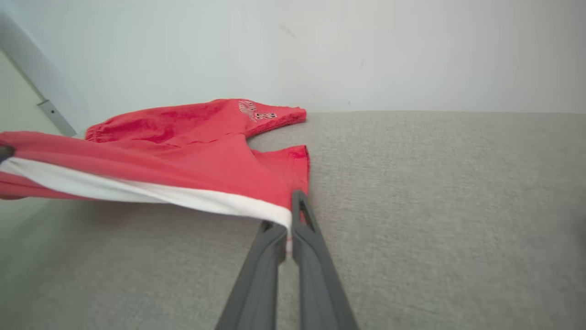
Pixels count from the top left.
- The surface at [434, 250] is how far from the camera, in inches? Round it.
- 5 inches
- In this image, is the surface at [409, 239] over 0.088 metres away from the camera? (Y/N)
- Y
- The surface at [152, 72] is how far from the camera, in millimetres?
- 707 millimetres
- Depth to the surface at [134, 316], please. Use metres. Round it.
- 0.15 metres
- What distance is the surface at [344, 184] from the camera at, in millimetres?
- 194 millimetres
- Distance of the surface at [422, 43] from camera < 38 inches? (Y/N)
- Y
